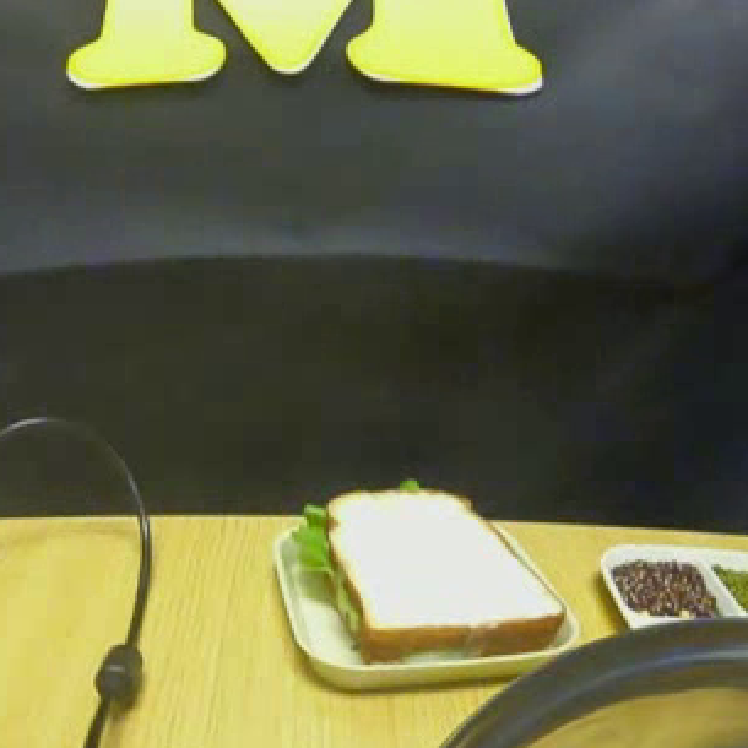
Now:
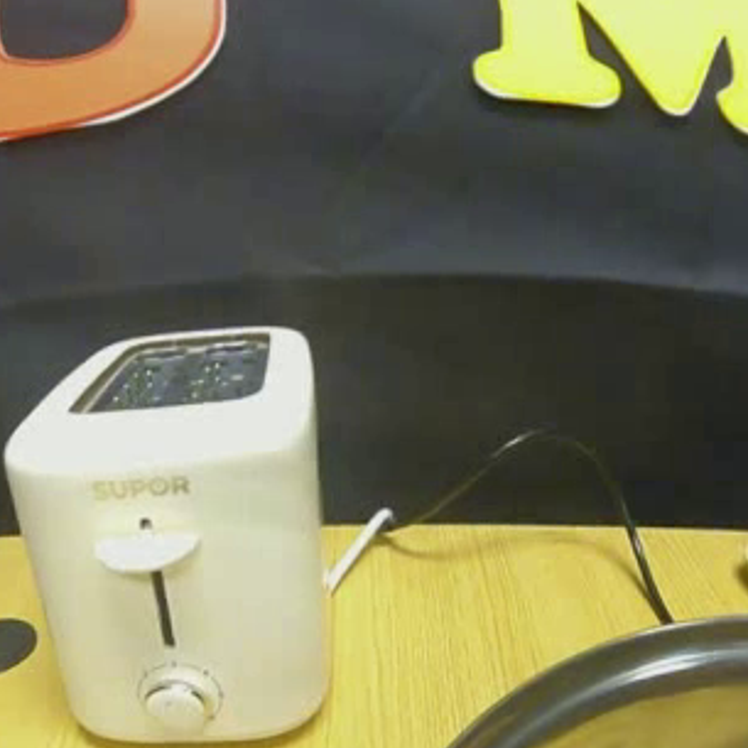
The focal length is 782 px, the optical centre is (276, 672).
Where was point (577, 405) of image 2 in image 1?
[169, 391]
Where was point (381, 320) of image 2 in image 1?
out of view
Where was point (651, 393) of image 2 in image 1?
[256, 373]
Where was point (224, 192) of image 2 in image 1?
out of view
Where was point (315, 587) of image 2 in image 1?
out of view
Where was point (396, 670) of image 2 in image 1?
out of view
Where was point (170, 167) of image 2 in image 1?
out of view
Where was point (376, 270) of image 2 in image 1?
out of view
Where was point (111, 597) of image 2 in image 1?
out of view
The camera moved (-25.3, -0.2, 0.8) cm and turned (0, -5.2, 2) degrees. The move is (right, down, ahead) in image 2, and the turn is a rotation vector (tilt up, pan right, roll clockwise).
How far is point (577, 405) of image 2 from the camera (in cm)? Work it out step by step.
Same point in image 1: (169, 391)
Lens distortion: too large to triangulate
Depth ~ 50.7 cm
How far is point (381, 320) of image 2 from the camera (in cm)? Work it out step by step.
Same point in image 1: out of view, so can't triangulate
Depth ~ 47.5 cm
